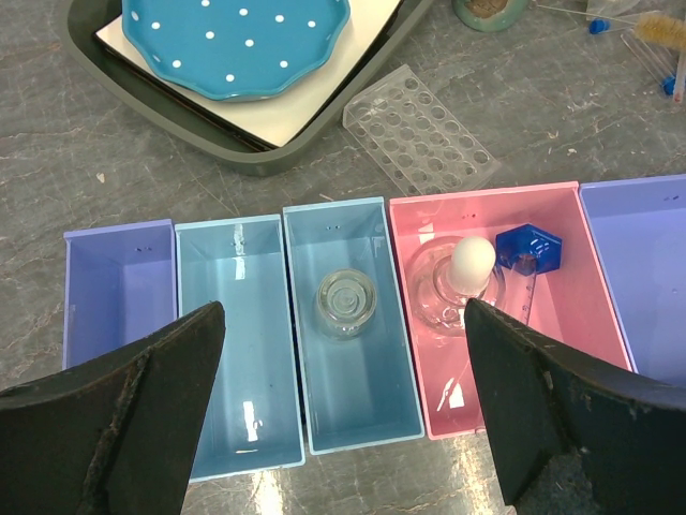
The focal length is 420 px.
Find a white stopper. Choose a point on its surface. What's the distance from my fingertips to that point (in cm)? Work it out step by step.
Where the fingertips would meet: pixel (344, 311), depth ≈ 14.9 cm
White stopper: pixel (473, 262), depth ≈ 26.1 cm
Ahead = object depth − fingertip depth = 26.1 − 14.9 = 11.2 cm
Right of the fingertips ≈ 7.9 cm
Down from the fingertips ≈ -1.6 cm
Total distance = √(ahead² + right² + down²) = √(11.2² + 7.9² + (-1.6)²) = 13.8 cm
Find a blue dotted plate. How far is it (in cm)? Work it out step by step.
Location: (225, 48)
Opposite edges: (138, 49), (332, 49)
Apparent span = 332 − 138 = 194 px
True span ≈ 16.3 cm
Depth = focal length × true span / apparent span = 420 × 16.3 / 194 = 35.3 cm
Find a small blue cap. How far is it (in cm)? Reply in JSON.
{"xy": [525, 240], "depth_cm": 33.8}
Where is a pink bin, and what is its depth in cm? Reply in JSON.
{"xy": [572, 311], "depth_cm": 34.3}
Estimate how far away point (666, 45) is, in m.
0.461
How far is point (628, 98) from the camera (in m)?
0.439
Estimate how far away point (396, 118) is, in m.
0.382
